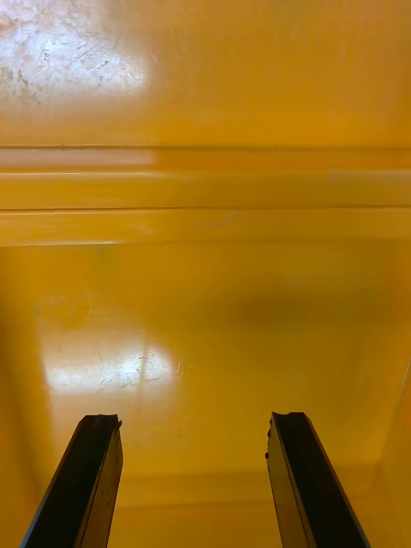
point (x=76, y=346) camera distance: 233 millimetres.
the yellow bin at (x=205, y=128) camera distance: 185 millimetres.
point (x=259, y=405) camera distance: 262 millimetres.
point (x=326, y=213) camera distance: 139 millimetres.
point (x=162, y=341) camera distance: 235 millimetres.
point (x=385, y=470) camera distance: 291 millimetres.
